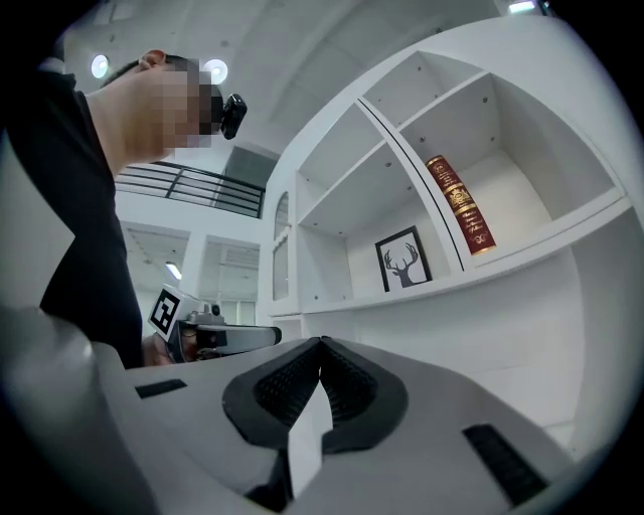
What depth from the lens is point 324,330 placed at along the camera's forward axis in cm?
46.8

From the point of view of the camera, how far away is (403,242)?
45.4 centimetres

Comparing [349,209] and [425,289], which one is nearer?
[425,289]

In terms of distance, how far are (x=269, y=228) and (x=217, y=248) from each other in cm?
113.4

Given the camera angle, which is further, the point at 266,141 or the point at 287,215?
the point at 266,141

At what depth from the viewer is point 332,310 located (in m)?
0.342

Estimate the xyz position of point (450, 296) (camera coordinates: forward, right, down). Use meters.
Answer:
(0.338, 0.351, 0.099)

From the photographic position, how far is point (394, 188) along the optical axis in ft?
1.332

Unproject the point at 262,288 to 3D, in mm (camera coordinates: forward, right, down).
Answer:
(1725, -710, 334)

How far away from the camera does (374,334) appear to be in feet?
1.663

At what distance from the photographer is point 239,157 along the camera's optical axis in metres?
2.893

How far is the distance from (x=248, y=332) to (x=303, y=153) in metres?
1.673

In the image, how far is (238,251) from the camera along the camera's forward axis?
2369 millimetres

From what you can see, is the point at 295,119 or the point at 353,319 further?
the point at 295,119

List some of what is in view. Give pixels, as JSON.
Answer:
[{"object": "red book", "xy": [460, 205]}]

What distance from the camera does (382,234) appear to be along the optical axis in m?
0.532

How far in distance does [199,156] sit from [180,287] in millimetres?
2621

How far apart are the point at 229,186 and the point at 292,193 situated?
2.639 metres
